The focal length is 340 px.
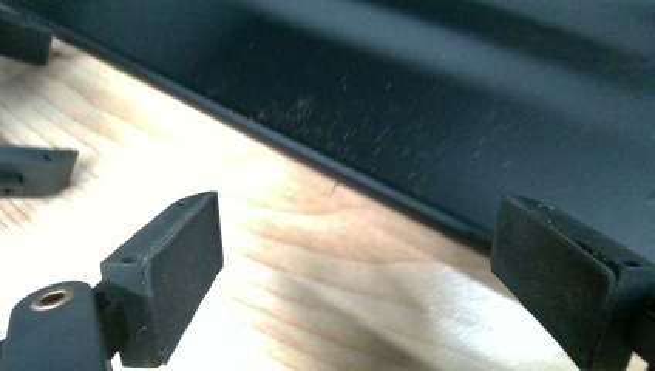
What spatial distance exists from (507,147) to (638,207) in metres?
0.049

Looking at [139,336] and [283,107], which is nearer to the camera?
[139,336]

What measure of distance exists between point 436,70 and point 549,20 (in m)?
0.064

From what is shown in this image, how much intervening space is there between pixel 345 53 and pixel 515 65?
0.078 metres

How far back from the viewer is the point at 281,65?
0.518ft

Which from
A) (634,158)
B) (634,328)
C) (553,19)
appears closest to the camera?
(634,328)

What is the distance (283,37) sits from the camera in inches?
6.48

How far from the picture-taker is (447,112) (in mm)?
145

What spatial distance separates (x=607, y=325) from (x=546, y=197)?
6.1cm

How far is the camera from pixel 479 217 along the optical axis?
0.378 ft

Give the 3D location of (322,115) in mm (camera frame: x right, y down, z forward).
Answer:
(-2, -31, 147)

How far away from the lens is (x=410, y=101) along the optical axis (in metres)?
0.148

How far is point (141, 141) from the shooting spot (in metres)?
0.170

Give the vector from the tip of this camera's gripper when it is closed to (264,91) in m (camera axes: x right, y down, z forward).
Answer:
(-0.037, -0.049, 0.040)

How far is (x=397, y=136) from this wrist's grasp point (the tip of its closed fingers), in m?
0.045

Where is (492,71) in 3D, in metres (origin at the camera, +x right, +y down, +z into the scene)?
(0.075, -0.051, 0.151)

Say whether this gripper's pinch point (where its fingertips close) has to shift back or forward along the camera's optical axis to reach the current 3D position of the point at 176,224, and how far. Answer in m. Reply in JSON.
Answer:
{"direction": "back", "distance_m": 0.039}

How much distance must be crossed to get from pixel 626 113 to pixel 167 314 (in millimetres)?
182

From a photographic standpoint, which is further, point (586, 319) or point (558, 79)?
point (558, 79)

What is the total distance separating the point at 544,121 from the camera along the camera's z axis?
141 millimetres

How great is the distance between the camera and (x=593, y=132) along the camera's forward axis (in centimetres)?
13.7

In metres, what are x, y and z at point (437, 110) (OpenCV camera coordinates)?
(0.048, -0.032, 0.145)

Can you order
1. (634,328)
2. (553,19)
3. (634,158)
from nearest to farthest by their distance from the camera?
(634,328), (634,158), (553,19)

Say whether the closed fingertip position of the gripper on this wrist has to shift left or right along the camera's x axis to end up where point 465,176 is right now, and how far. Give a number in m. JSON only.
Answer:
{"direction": "right", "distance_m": 0.046}

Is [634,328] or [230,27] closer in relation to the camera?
[634,328]

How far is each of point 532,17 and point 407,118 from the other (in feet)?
0.283

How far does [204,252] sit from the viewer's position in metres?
0.084
